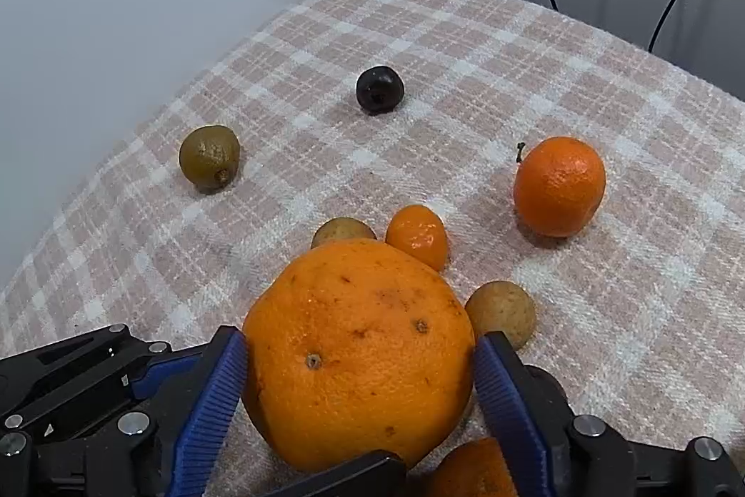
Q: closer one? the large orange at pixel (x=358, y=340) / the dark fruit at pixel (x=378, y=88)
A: large orange
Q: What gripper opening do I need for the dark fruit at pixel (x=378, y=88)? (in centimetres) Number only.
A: 2.4
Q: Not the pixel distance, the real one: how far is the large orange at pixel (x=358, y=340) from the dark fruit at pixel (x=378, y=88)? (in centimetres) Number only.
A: 14.1
